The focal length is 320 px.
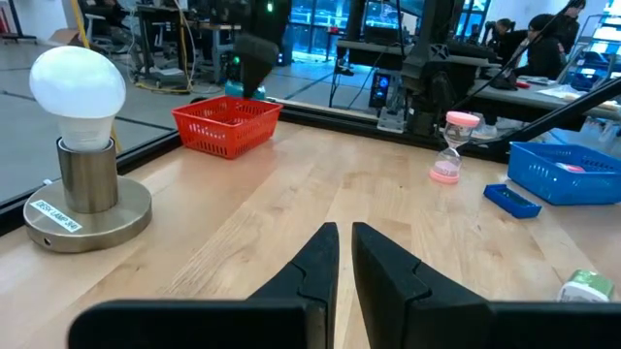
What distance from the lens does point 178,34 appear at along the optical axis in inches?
144.41

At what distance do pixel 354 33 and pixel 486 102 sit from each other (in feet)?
1.483

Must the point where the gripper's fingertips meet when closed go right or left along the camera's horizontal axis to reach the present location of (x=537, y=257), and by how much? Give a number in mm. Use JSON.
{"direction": "right", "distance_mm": 222}

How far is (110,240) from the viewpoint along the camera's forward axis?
0.871ft

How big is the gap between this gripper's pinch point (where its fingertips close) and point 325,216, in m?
0.241

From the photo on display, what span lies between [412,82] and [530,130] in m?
0.216

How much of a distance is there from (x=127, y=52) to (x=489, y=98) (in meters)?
4.273

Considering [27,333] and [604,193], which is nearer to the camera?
[27,333]

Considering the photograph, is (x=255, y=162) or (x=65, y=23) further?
(x=65, y=23)

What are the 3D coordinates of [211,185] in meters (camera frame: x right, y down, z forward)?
(-0.124, 0.010, 0.382)

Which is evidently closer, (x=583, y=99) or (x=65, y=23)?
(x=583, y=99)

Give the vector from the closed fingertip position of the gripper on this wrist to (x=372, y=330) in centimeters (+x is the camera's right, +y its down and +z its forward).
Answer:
(0.5, 2.1, -2.8)

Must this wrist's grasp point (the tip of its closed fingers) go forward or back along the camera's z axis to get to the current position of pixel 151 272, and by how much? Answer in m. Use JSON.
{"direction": "forward", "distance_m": 0.138}

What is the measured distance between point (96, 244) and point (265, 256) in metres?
0.140

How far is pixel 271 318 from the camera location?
0.115ft

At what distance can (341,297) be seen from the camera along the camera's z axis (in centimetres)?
24.7

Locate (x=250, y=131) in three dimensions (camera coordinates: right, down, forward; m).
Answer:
(-0.093, -0.069, 0.467)

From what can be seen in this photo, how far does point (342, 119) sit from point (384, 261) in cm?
59.6

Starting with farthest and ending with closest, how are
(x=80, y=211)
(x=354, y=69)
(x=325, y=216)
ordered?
(x=354, y=69) > (x=325, y=216) > (x=80, y=211)

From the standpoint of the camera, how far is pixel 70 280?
231 millimetres

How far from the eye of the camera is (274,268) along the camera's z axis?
0.269m

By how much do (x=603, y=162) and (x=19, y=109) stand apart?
12.819ft

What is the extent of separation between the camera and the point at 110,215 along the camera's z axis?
0.275 meters

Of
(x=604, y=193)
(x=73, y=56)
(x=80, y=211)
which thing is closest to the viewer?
(x=73, y=56)

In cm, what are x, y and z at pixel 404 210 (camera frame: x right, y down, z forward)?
(11.0, 4.0, 37.8)

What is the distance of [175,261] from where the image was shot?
26.3cm

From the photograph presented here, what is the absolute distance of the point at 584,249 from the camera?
1.130 feet
